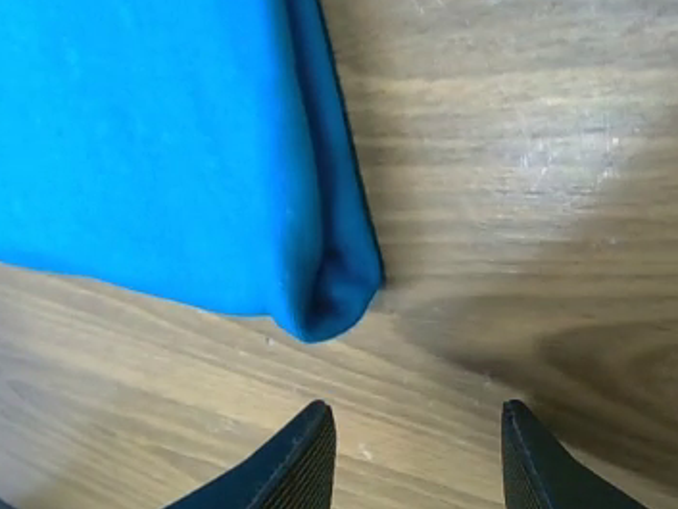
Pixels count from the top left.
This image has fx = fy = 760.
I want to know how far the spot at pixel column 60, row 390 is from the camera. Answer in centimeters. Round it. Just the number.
32

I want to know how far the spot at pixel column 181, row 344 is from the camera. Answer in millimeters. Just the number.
232

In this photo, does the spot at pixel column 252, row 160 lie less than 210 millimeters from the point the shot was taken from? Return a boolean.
True

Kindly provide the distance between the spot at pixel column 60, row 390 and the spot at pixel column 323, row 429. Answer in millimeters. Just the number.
219

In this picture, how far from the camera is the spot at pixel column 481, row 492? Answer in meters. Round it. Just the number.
0.17

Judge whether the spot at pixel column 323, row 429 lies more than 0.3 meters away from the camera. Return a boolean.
False

